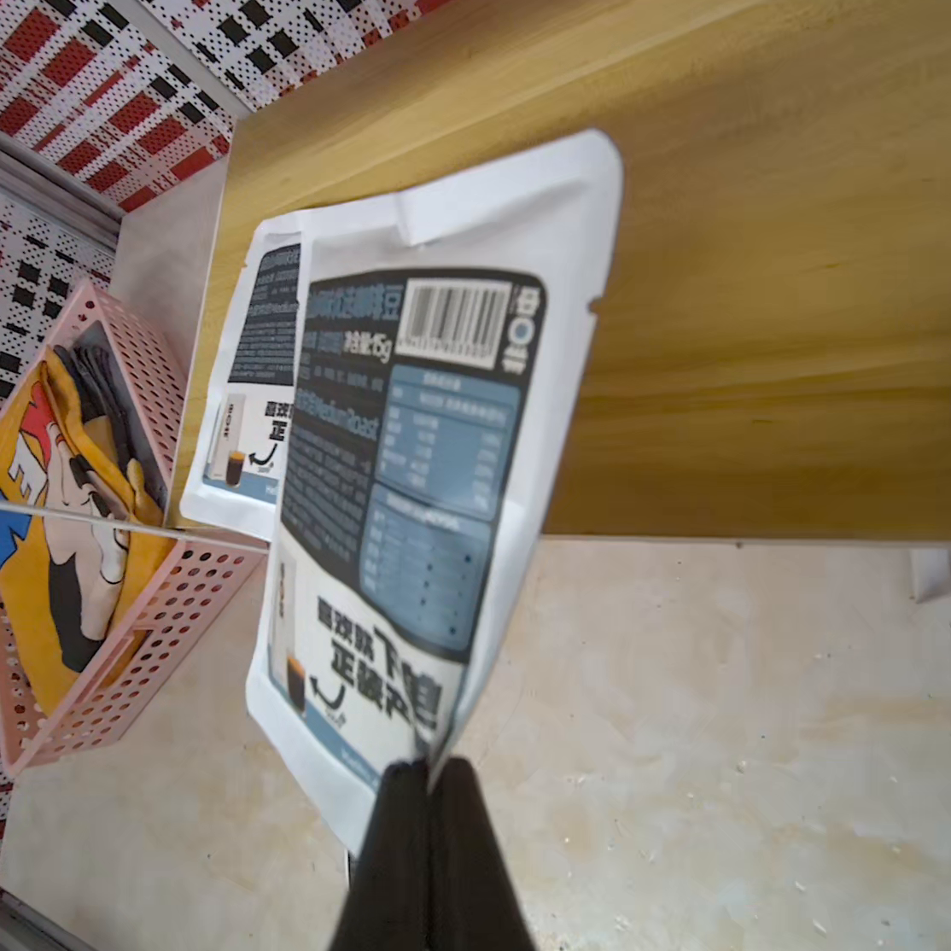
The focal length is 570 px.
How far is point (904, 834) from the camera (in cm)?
22.6
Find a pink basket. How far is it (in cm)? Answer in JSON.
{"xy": [203, 571], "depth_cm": 42.0}
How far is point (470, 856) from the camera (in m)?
0.074
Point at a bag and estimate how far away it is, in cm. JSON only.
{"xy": [458, 272], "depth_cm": 9.3}
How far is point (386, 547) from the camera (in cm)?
10.0
